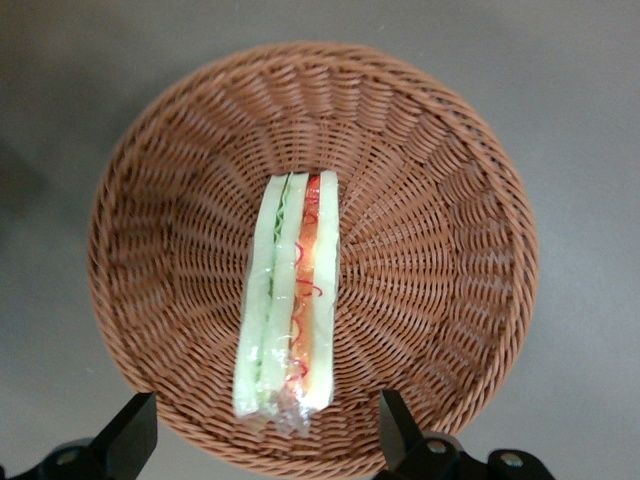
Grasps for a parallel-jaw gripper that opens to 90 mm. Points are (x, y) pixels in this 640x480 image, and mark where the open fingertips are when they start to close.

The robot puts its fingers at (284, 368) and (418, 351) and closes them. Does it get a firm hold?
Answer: No

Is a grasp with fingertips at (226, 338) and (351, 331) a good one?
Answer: Yes

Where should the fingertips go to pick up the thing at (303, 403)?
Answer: [[225, 288], [355, 293]]

